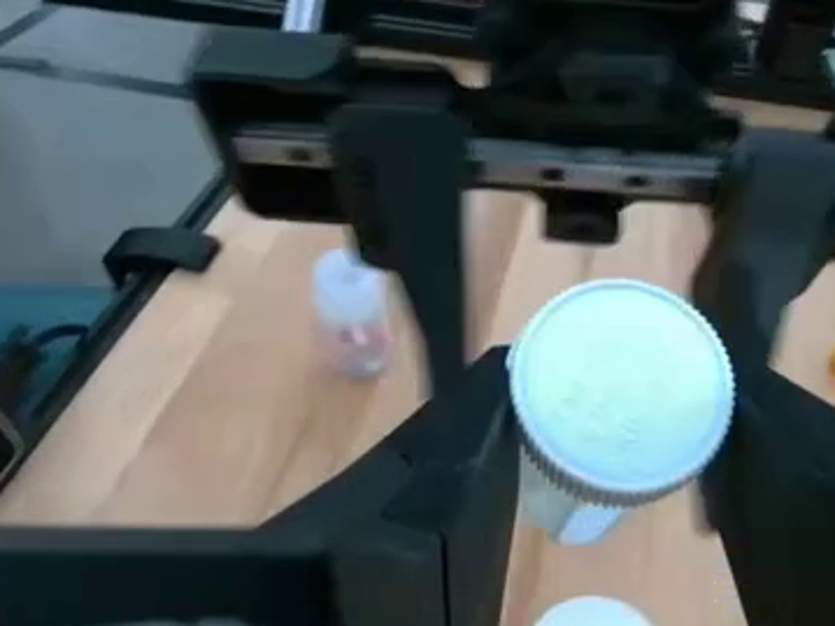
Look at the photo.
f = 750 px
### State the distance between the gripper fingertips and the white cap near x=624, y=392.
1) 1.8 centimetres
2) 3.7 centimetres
1

